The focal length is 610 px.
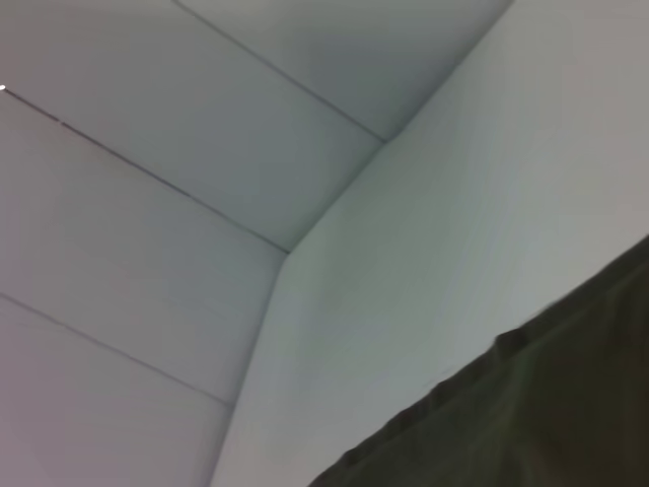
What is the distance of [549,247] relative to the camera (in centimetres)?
48.8

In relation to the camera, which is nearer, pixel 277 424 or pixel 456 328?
pixel 456 328

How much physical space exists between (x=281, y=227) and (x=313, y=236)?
9.8cm

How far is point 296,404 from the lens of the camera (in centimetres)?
81.0

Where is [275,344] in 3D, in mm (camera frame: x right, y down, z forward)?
(-95, 169, 1048)

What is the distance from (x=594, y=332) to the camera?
0.39 m

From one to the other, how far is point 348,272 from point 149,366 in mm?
394

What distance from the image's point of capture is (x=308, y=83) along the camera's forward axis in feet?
3.35

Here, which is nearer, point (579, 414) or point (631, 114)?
point (579, 414)

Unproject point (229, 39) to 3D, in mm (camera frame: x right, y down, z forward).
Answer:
(-162, -331, 990)

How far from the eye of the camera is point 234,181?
1203 mm

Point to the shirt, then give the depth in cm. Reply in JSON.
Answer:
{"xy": [536, 417], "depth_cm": 39.8}

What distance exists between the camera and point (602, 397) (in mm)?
360

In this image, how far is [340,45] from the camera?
37.99 inches

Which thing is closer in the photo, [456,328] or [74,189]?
[456,328]

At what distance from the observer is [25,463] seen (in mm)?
871

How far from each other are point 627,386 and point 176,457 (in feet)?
2.62

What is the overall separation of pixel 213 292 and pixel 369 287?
1.575 ft
